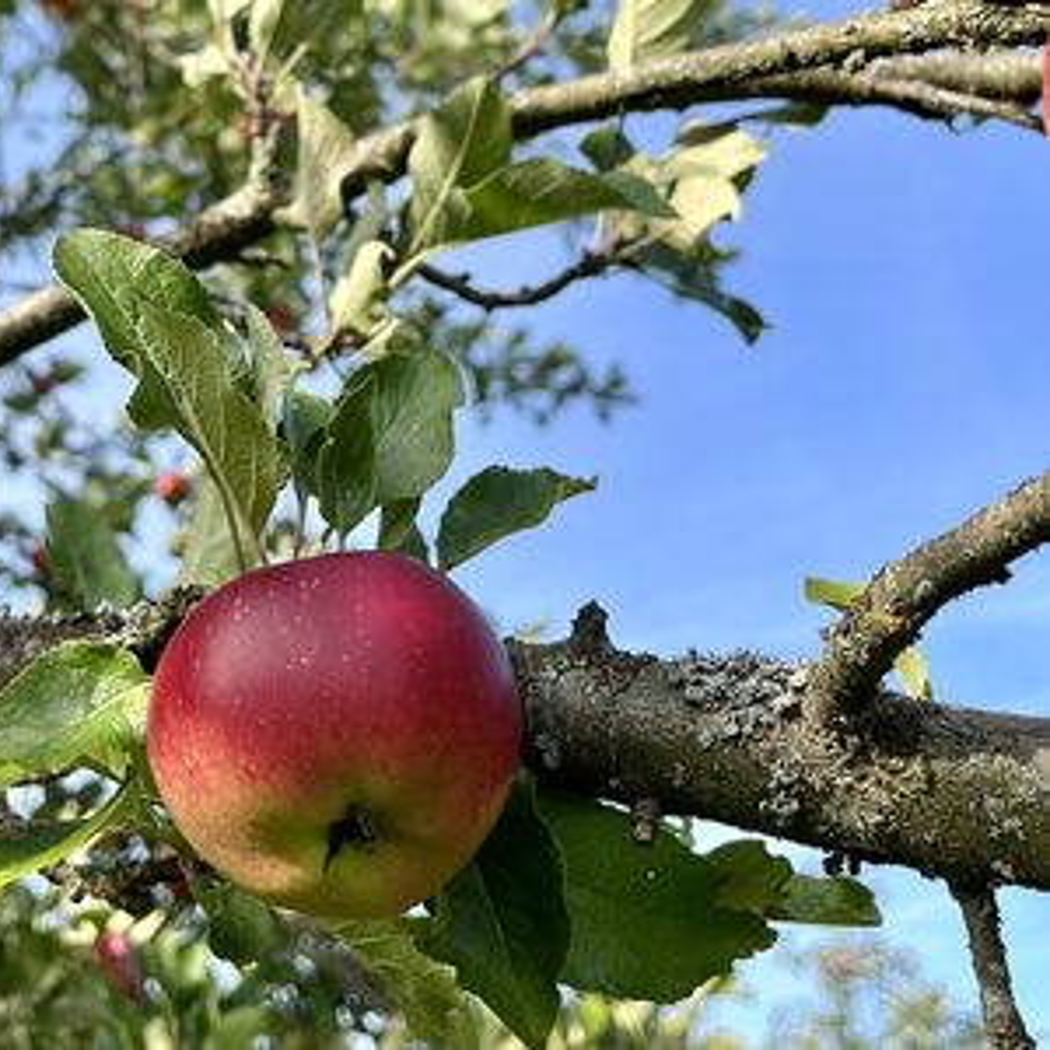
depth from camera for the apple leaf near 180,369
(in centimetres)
51.4 cm
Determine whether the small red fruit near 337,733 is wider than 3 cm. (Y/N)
Y
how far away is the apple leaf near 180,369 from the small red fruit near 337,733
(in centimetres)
7.7 cm
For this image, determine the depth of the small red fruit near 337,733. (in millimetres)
489 mm
